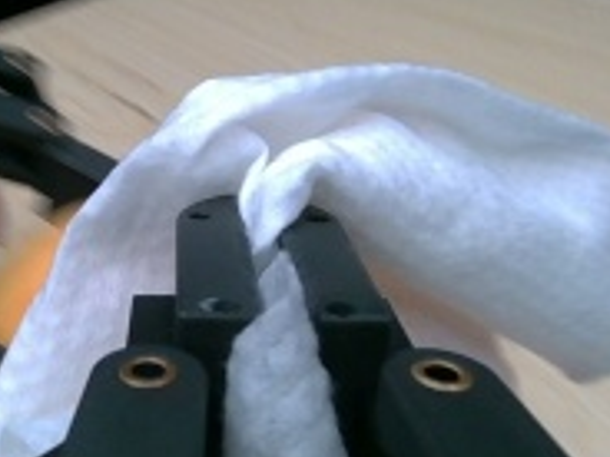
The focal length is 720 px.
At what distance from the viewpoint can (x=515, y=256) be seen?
0.116m

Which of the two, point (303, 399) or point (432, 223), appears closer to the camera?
point (303, 399)

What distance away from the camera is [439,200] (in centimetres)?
11.0

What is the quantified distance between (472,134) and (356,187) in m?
0.022

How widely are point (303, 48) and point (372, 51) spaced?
0.151ft

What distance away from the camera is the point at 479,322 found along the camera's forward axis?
12.8cm

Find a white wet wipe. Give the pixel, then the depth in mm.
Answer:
(455, 183), 112 mm

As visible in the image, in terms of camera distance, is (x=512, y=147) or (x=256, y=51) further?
(x=256, y=51)

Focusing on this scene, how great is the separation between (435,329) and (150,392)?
72 mm

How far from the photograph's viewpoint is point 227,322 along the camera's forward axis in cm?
7.7

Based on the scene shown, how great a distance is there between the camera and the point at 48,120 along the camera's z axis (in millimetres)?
169

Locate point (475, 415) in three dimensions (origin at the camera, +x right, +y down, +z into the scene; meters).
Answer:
(0.014, 0.016, 0.065)

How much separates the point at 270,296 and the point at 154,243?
0.033 metres

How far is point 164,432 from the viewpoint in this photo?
6.1 cm

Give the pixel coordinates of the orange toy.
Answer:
(14, 286)

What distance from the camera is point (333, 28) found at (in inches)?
20.12

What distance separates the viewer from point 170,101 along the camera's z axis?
1.414 feet

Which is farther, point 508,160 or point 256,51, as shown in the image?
point 256,51

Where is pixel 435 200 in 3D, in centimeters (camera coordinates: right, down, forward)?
(1.9, -0.4, 11.0)
